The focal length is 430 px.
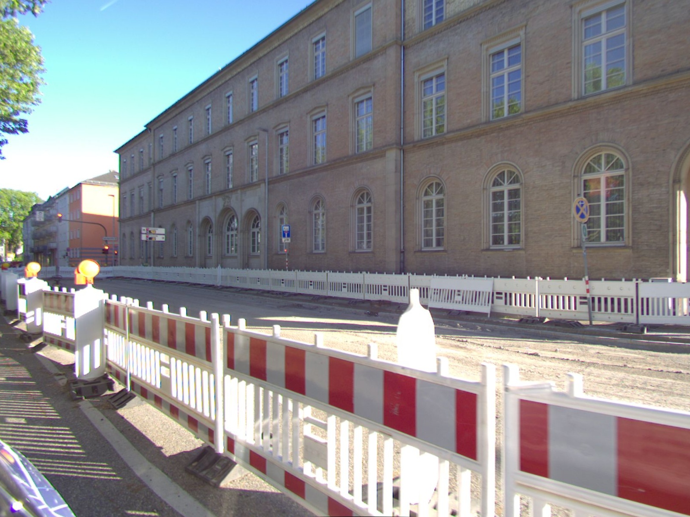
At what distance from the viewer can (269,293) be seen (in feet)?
66.6

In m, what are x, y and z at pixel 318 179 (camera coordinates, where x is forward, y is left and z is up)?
(21.10, 1.25, 3.78)

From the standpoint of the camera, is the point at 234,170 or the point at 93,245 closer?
the point at 234,170

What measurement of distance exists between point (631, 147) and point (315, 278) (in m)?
11.7

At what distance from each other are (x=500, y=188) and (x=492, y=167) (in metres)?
0.77

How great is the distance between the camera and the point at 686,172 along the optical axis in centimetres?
1048

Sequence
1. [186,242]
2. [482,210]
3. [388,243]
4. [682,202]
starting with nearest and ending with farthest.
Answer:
[682,202] < [482,210] < [388,243] < [186,242]

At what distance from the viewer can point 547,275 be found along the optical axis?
12.9m

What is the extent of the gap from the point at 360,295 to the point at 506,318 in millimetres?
5854

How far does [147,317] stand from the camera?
12.9 meters

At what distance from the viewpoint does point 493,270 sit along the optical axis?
14287 mm

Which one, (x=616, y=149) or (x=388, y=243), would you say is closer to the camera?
(x=616, y=149)

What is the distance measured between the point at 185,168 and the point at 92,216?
121ft

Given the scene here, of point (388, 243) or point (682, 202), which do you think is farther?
point (388, 243)

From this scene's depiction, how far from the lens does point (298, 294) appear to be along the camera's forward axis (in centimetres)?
1866

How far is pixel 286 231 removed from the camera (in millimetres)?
22116

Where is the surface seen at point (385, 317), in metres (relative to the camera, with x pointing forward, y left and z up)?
(13.56, -1.29, -1.82)

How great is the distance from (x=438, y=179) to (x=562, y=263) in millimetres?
5503

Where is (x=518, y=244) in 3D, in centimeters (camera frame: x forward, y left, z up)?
(1397, -574, 47)

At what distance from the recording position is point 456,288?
12.5 meters

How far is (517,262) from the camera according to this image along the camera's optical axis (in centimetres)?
1361

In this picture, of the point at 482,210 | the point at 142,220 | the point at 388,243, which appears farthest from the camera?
the point at 142,220

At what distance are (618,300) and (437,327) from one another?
4.24 meters
